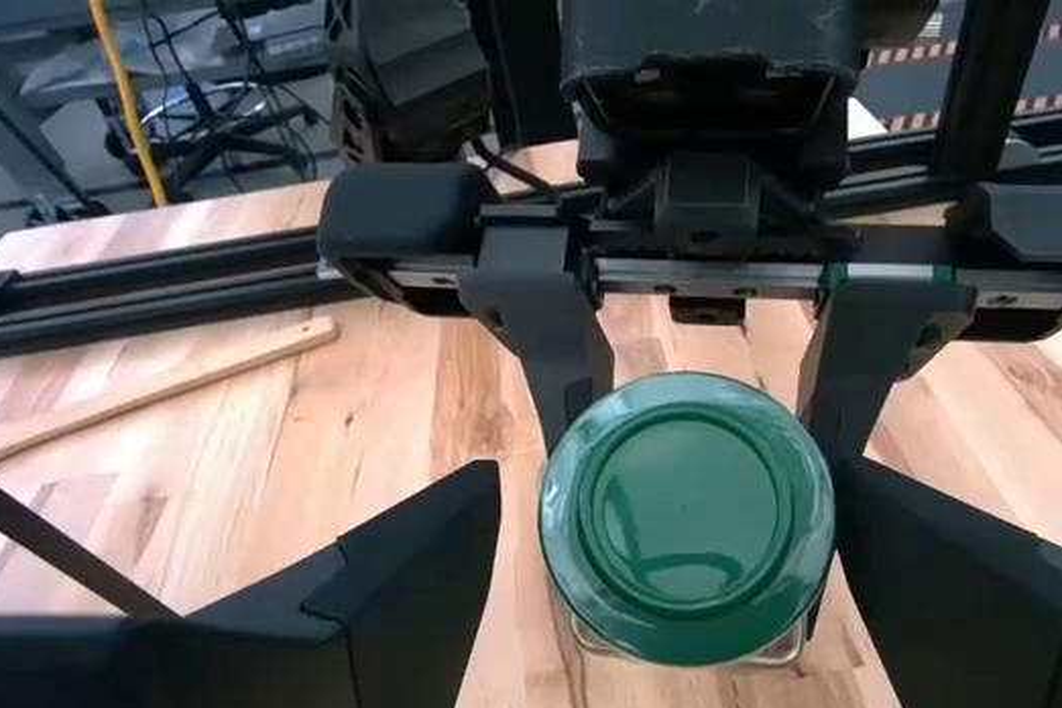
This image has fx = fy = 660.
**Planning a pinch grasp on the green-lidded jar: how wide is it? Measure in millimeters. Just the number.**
43

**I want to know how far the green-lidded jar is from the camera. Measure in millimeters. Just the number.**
98

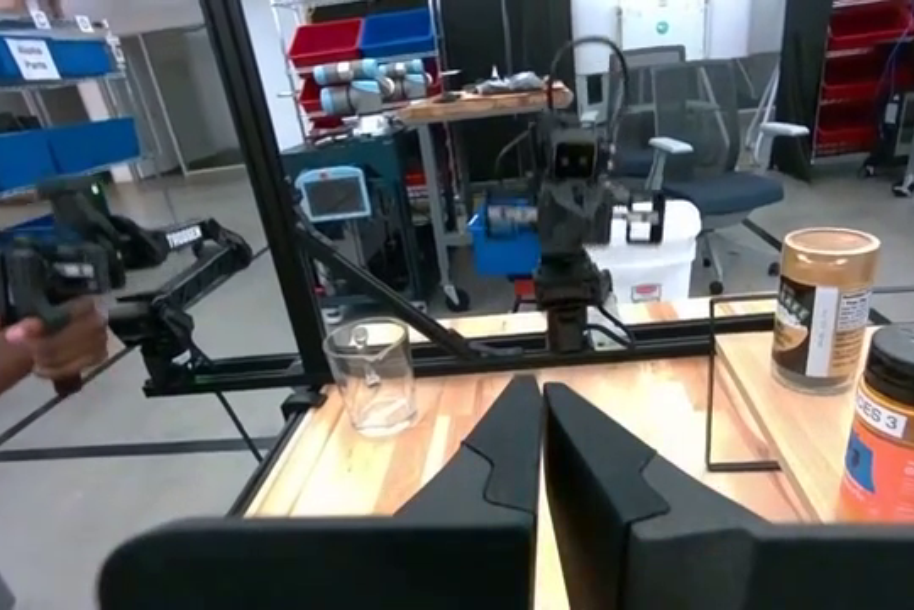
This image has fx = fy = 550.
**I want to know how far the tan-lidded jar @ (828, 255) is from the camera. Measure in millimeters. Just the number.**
366

